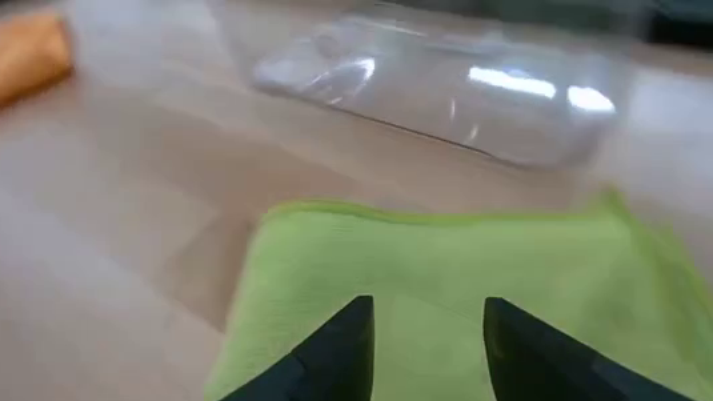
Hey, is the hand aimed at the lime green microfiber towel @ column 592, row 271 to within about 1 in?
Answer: no
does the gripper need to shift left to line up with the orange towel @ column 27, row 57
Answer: yes
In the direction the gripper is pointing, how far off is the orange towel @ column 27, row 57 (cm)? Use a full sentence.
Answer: The approach-axis offset between the TCP and the orange towel @ column 27, row 57 is 24.2 cm.
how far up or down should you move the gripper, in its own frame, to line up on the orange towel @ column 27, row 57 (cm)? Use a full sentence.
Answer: The up/down move of the end effector in its own frame that lines it up with the orange towel @ column 27, row 57 is 7.0 cm up.
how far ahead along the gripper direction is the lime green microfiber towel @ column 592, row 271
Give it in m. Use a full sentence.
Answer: Ignoring sideways offset, the lime green microfiber towel @ column 592, row 271 is ahead of the fingertips along the gripper's pointing direction by 0.053 m.
